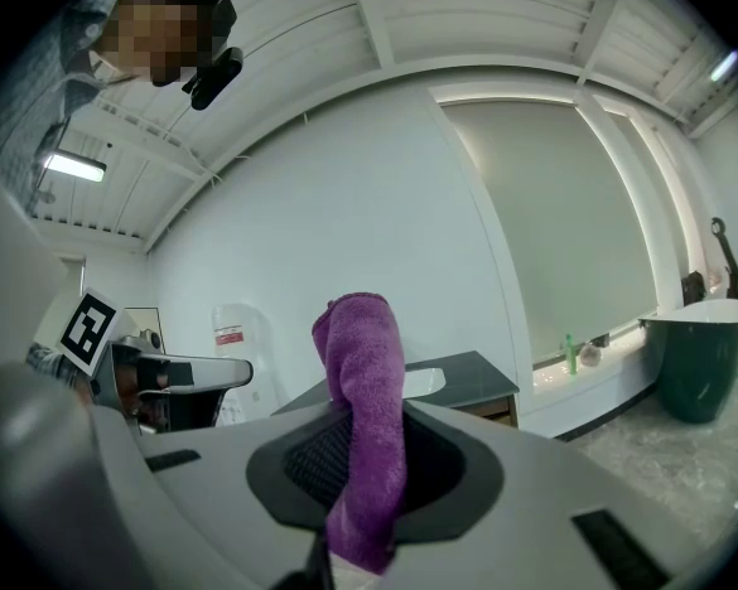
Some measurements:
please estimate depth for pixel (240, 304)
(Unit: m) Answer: approx. 1.156 meters
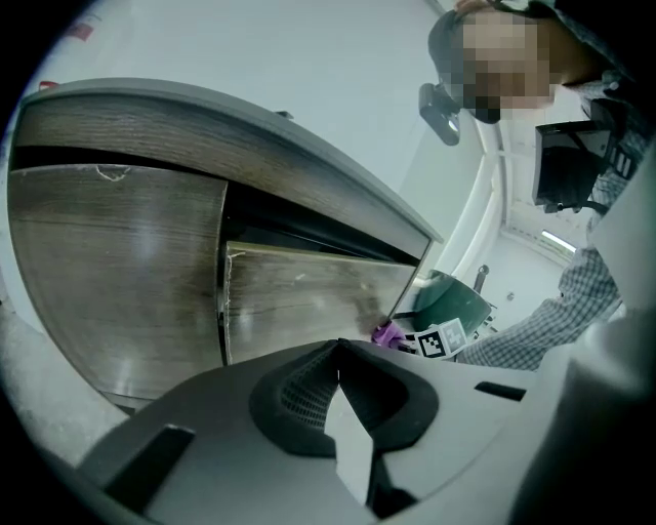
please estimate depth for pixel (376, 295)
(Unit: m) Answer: approx. 0.286 meters
